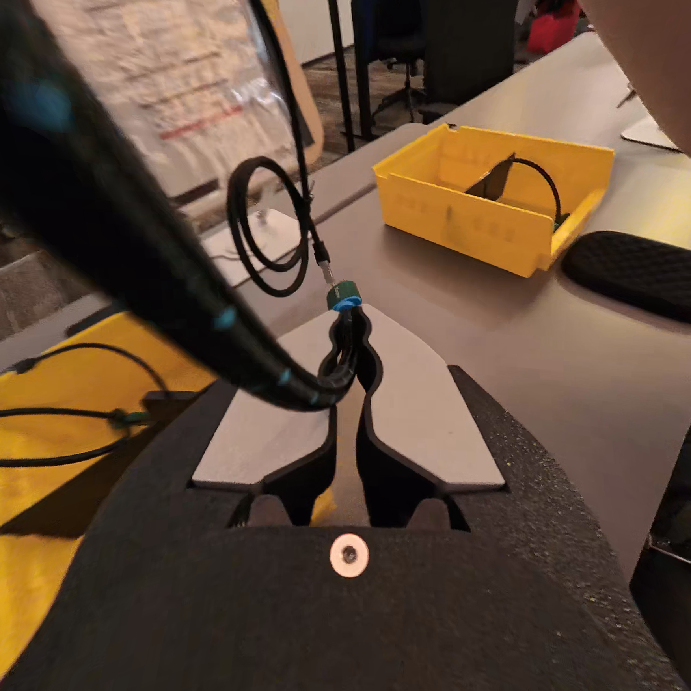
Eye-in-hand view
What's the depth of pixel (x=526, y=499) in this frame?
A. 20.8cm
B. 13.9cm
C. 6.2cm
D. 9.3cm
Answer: C. 6.2cm
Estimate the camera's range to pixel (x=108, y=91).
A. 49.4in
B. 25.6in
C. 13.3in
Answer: C. 13.3in
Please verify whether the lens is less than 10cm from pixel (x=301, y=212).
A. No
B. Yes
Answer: A. No
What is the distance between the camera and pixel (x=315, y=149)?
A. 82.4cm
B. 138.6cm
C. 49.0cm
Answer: C. 49.0cm
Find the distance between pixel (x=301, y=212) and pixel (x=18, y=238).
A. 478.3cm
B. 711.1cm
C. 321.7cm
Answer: C. 321.7cm
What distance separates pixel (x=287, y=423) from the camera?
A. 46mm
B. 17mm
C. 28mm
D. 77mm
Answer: D. 77mm
